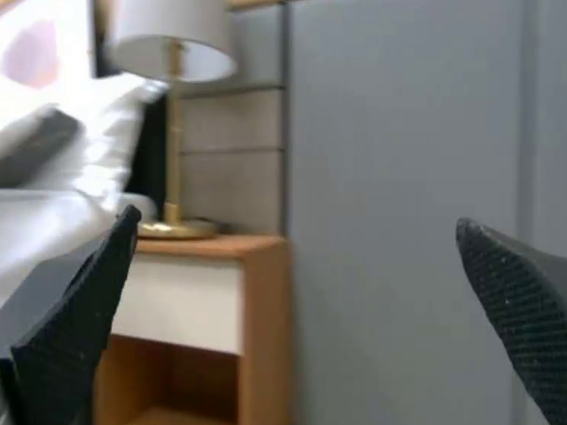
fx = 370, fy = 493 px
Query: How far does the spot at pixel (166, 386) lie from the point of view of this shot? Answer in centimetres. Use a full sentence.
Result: The depth of the spot at pixel (166, 386) is 107.4 cm.
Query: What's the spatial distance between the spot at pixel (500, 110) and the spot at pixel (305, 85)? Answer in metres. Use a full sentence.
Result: The direct distance between the spot at pixel (500, 110) and the spot at pixel (305, 85) works out to 0.462 m.
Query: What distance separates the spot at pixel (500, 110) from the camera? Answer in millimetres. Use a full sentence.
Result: The estimated depth of the spot at pixel (500, 110) from the camera is 852 mm.
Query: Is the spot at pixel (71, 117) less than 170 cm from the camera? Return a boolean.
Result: True
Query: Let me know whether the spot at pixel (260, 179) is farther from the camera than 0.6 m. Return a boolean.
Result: True
